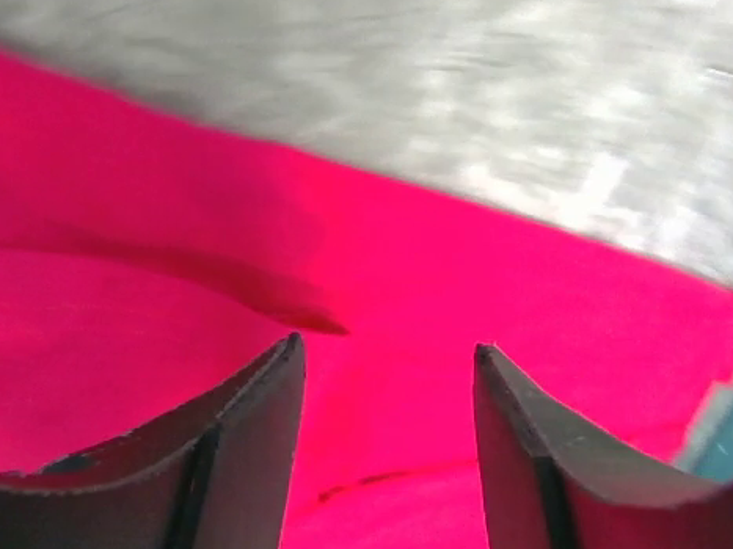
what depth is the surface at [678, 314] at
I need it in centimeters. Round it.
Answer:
Somewhere near 42 centimeters.
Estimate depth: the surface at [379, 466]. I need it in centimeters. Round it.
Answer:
Estimated at 33 centimeters.
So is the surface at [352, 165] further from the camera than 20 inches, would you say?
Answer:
Nope
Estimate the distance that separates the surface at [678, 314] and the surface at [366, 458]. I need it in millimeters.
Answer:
roughly 254 millimeters
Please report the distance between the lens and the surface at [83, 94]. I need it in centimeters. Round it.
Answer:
Looks like 17 centimeters.
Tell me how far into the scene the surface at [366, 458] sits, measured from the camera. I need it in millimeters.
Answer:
About 316 millimeters from the camera.
